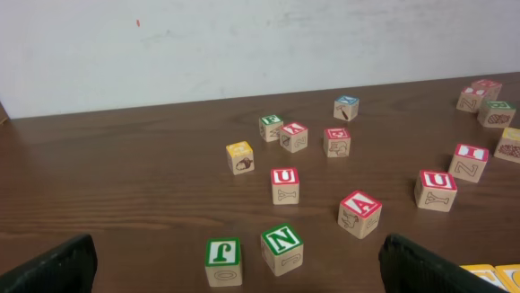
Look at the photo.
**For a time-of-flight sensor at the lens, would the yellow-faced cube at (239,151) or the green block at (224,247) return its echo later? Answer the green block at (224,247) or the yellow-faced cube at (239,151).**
the yellow-faced cube

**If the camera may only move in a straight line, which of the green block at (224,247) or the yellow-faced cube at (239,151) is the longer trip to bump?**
the yellow-faced cube

